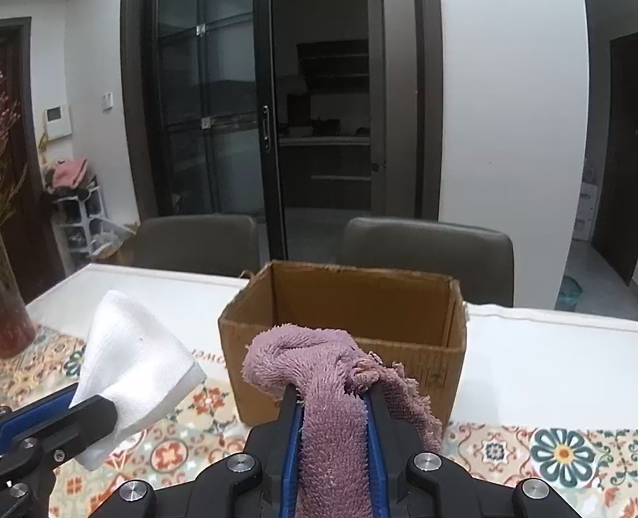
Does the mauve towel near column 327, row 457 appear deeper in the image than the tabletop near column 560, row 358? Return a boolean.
false

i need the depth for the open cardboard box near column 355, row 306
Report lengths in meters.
approximately 0.44 m

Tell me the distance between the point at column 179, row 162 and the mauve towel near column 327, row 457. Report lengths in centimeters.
approximately 196 cm

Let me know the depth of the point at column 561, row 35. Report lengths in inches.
approximately 37 in

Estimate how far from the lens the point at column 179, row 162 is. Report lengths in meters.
approximately 1.79 m

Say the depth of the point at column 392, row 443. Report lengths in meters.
approximately 0.08 m

